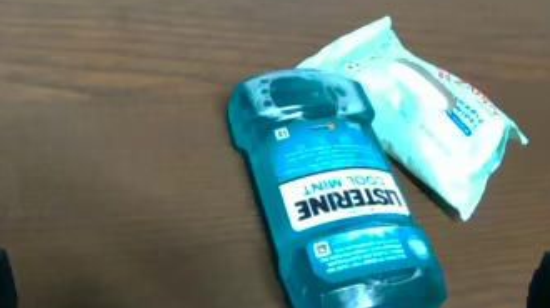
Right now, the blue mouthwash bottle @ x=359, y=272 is 0.126 metres from the gripper tips.
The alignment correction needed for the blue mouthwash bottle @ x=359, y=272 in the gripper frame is 0.036 metres to the right and 0.084 metres down.
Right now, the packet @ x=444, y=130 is 0.213 metres from the gripper tips.
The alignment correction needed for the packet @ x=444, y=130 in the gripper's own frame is 0.093 metres to the right and 0.073 metres down.
